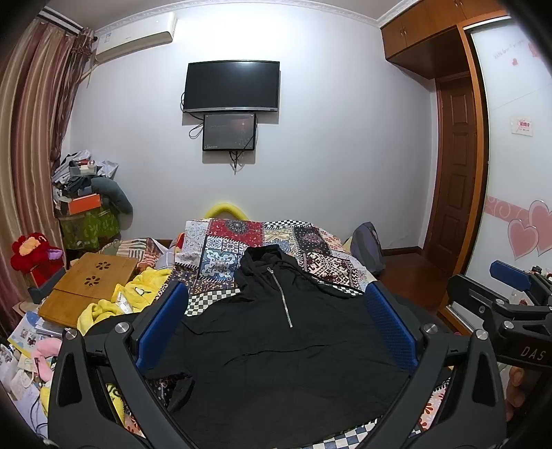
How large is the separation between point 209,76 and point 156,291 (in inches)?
58.65

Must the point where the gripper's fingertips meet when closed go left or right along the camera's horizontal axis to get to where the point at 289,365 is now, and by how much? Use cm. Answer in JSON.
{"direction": "right", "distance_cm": 2.6}

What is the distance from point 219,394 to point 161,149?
167.5cm

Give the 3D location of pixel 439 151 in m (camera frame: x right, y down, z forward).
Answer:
(1.708, -0.746, 1.633)

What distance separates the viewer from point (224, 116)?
1.375m

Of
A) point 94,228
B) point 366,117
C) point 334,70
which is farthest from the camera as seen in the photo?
point 366,117

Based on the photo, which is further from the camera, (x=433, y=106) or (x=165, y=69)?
(x=433, y=106)

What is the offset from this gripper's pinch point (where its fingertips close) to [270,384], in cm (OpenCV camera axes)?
(-1.0, 24.6, 15.8)

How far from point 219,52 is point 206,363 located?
6.255 feet

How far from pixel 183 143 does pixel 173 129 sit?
0.154 m

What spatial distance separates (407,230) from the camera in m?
1.971

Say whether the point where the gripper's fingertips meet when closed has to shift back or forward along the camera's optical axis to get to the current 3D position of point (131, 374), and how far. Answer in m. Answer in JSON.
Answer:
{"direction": "back", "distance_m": 0.088}

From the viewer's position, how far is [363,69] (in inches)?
55.88

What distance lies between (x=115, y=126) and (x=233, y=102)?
1075 mm

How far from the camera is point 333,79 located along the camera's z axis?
1434 millimetres

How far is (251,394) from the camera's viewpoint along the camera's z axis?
26.7 centimetres

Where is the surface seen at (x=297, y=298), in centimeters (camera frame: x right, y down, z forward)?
(5.7, 20.0, 53.0)

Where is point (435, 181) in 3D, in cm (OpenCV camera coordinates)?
(169.0, -43.4, 174.8)

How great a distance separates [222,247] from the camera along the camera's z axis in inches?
31.19

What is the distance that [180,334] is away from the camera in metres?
0.405

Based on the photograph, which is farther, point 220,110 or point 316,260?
point 220,110

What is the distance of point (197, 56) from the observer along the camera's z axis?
1234mm

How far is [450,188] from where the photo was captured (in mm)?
1544

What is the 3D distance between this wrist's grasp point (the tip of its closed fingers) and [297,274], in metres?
0.506

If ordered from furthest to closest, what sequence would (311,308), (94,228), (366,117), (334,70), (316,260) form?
(366,117), (334,70), (94,228), (316,260), (311,308)

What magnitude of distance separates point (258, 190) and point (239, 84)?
85.1 centimetres

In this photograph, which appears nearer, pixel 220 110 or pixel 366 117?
pixel 220 110
